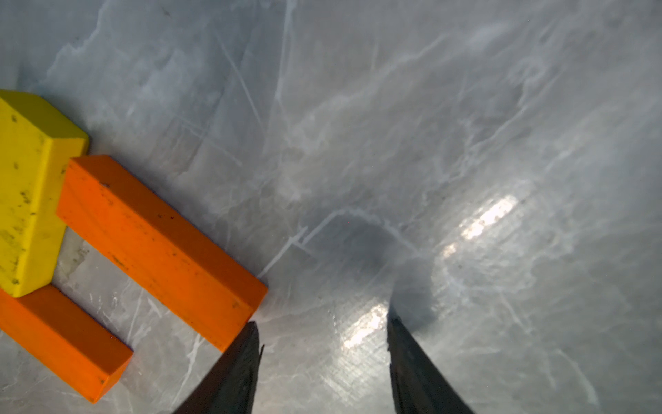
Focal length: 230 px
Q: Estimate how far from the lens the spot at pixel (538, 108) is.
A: 7 centimeters
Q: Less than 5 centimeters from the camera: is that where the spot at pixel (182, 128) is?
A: No
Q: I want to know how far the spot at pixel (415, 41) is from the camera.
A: 7 centimeters
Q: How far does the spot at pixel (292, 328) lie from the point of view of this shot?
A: 11 centimeters
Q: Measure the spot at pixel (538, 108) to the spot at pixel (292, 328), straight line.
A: 12 centimeters
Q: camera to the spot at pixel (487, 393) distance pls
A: 10 centimeters
